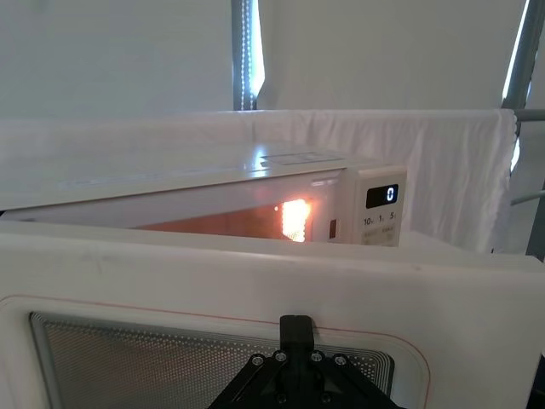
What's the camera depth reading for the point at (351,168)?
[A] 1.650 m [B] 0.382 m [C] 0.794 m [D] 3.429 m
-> [B] 0.382 m
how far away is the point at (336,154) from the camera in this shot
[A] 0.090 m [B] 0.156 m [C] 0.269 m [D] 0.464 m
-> [D] 0.464 m
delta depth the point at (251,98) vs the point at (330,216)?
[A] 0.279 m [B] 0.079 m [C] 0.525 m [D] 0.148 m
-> [C] 0.525 m
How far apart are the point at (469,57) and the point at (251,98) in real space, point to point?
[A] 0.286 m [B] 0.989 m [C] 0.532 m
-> [B] 0.989 m
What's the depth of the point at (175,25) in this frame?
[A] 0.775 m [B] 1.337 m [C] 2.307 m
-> [A] 0.775 m
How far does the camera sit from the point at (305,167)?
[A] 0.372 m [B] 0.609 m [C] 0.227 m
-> [A] 0.372 m
